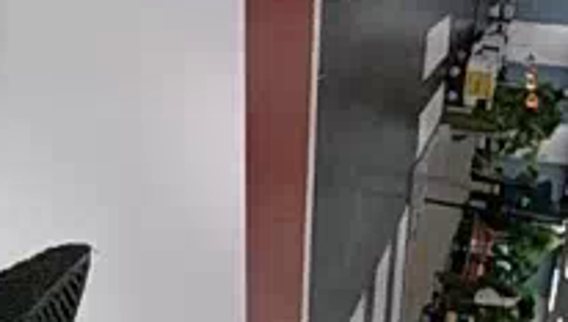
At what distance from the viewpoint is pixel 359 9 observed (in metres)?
3.641

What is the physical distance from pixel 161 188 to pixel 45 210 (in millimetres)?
100

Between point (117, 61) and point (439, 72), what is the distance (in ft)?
24.161

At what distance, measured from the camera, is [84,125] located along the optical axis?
31.2 centimetres

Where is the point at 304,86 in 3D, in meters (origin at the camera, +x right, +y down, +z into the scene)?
(0.107, -0.373, 2.952)

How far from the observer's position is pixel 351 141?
392.8 cm

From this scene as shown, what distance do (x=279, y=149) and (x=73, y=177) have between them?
2468mm

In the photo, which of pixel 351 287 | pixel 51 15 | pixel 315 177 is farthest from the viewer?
pixel 351 287

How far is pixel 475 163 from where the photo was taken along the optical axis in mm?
10246

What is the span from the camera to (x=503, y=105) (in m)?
9.073

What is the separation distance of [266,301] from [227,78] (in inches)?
102.83

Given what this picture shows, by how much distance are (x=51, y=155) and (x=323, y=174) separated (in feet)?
10.514

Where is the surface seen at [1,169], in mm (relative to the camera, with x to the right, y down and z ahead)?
(-122, 3, 269)

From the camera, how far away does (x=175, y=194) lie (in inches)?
16.14

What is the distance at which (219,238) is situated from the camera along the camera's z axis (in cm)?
48.5

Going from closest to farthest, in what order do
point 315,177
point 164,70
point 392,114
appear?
point 164,70
point 315,177
point 392,114

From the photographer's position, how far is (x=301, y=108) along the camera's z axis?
297.7 centimetres

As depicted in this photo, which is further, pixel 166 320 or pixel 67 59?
pixel 166 320

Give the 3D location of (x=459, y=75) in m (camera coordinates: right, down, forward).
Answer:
(2.510, -1.223, 8.316)

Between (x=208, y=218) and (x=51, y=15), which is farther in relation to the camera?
(x=208, y=218)

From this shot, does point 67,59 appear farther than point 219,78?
No

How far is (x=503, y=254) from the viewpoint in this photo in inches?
426.56

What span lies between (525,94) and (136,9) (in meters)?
9.403
